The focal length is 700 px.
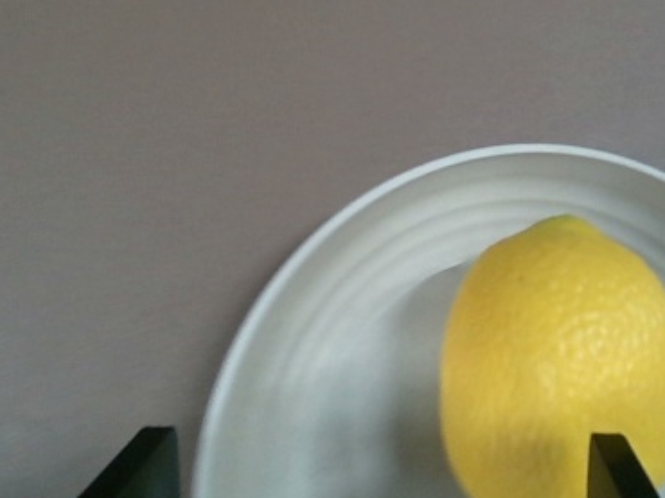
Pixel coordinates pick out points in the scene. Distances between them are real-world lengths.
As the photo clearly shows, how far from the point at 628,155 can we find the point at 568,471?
0.404 ft

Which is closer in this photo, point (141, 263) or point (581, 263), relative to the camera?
point (581, 263)

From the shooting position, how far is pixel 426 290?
0.213 m

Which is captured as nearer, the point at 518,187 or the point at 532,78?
the point at 518,187

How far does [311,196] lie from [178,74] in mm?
58

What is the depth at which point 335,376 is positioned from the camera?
207mm

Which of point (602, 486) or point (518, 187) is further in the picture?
point (518, 187)

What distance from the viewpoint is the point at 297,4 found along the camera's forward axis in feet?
0.761

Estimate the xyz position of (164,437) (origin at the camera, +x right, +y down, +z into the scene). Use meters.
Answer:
(-0.034, 0.039, 0.152)

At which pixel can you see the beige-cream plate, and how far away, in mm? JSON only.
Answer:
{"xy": [315, 373], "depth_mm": 205}

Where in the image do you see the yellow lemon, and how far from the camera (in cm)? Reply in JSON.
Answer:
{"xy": [565, 373], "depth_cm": 15.6}

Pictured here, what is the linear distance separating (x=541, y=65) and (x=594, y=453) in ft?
0.472

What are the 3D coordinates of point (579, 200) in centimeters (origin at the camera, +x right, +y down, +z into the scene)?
(7.7, -1.5, 20.9)

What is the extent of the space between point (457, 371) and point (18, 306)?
12.8 centimetres

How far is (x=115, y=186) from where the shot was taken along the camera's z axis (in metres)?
0.221

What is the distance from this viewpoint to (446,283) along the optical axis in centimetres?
21.4

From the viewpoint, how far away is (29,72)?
0.224m

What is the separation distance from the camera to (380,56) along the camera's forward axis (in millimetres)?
231

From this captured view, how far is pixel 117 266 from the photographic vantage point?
0.218 m
